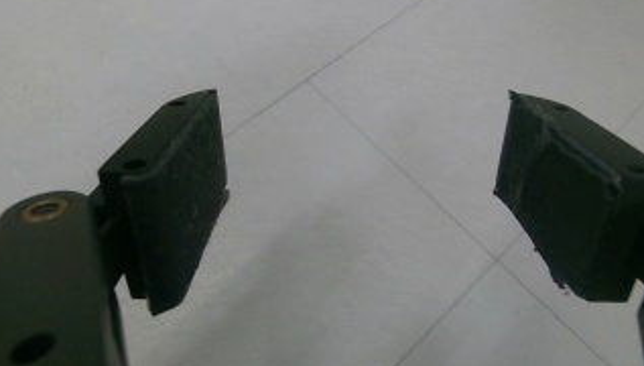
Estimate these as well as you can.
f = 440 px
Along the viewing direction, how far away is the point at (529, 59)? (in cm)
Approximately 17.0 cm.

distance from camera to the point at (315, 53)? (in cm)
Approximately 17.3 cm.

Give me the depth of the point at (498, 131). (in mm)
Approximately 157 mm.

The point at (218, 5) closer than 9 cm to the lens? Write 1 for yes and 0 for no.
0

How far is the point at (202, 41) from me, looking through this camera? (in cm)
Approximately 17.6 cm.

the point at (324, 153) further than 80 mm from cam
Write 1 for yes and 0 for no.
1

